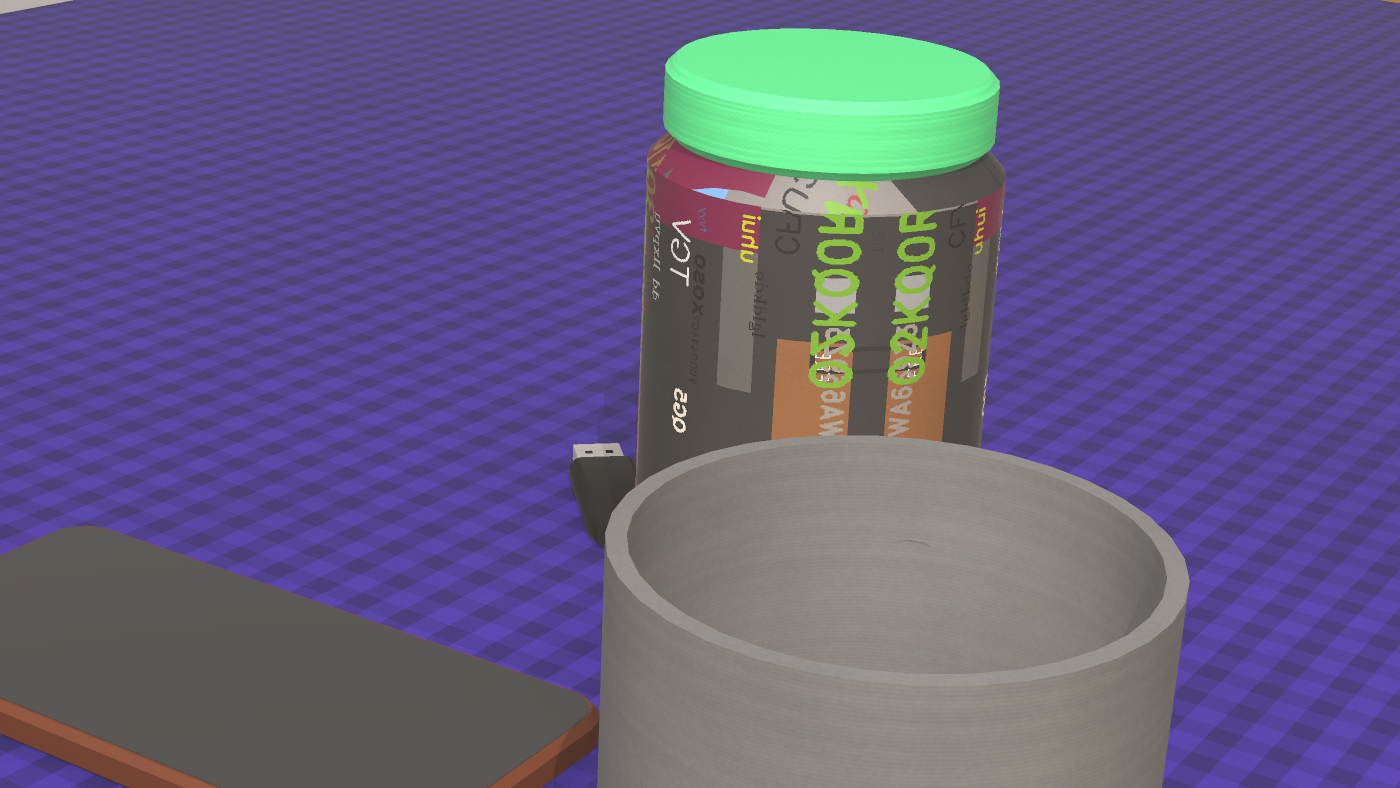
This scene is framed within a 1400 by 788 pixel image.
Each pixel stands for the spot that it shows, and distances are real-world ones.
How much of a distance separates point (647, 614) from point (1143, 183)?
60.7cm

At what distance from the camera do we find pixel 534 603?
518 mm

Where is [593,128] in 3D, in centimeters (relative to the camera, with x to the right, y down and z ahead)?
(-4.2, -10.5, 90.7)

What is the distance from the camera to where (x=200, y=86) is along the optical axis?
943 millimetres

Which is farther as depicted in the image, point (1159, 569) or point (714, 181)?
point (714, 181)

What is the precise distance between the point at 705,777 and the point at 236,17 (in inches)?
32.77

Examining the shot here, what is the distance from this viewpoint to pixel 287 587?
0.520 metres

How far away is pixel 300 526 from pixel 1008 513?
248 mm

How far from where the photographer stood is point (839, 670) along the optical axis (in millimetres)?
282

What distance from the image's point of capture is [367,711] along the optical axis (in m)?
0.452

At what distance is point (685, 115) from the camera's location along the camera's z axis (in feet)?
1.425

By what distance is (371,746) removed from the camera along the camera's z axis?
17.32 inches

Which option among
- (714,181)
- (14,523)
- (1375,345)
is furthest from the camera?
(1375,345)

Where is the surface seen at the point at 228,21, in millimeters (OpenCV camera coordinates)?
(-217, -172, 1057)

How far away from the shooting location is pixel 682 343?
0.444 m

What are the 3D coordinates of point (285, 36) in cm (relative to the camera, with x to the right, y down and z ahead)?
(-18.7, -16.1, 103.4)

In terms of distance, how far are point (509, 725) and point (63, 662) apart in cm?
9.4

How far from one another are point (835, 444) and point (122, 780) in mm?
169

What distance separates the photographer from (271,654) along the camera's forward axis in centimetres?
47.3

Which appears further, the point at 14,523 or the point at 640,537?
the point at 14,523

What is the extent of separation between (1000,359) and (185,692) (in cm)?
30.3

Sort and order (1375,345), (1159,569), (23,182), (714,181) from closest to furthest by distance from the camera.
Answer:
(1159,569) → (714,181) → (1375,345) → (23,182)
